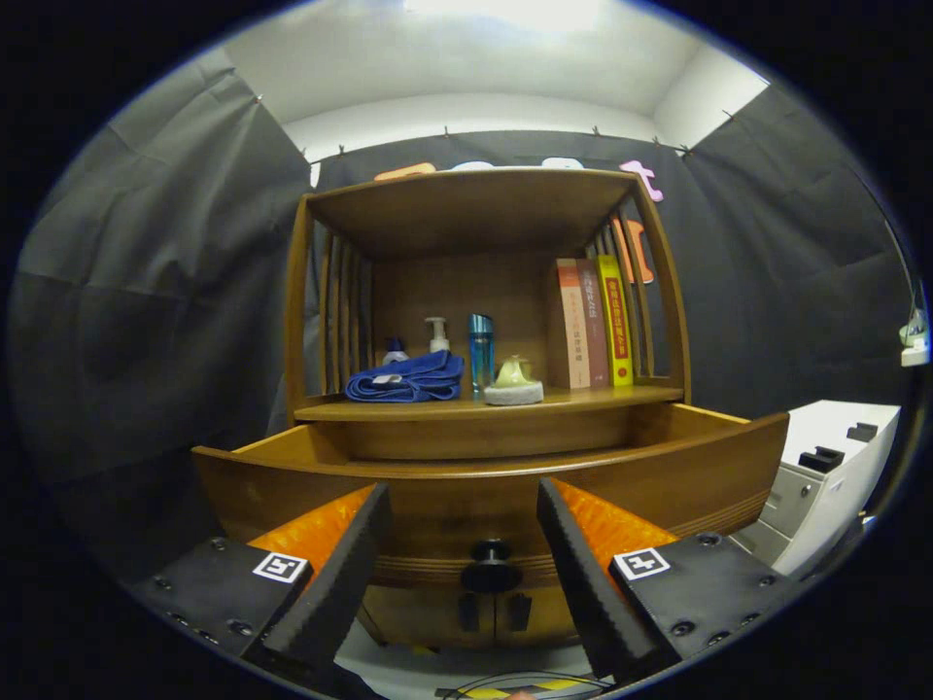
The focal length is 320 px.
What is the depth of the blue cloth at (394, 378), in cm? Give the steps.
Physical size ≈ 19.7 cm
Edge pixels: (349, 381), (462, 374)
Size in pixels = √((462 - 349)² + (381 - 374)²) = 113 px
Depth = focal length · physical size / size in pixels = 320 · 19.7 / 113 = 55.8 cm
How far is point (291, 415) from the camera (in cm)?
40.5
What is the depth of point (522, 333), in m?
0.784
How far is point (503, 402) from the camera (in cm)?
42.7
